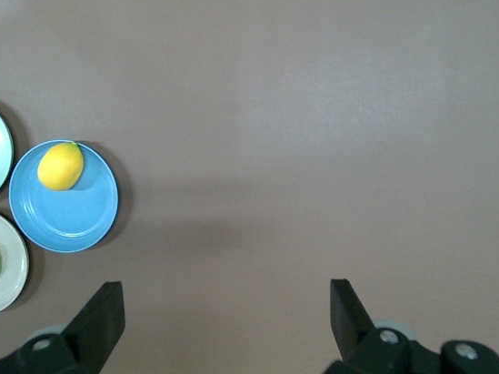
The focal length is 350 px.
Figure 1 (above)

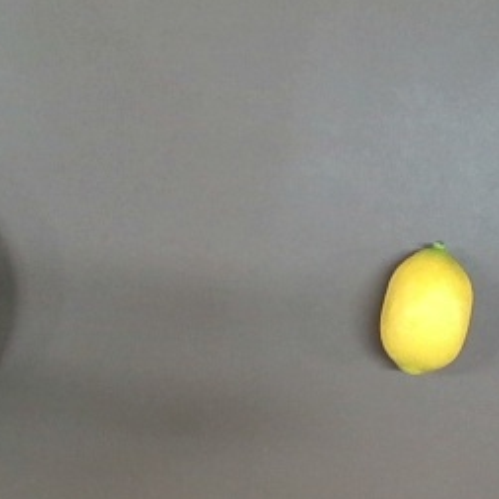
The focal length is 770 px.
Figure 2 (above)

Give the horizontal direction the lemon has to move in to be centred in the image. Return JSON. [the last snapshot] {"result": "left"}
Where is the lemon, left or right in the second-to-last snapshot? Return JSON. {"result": "left"}
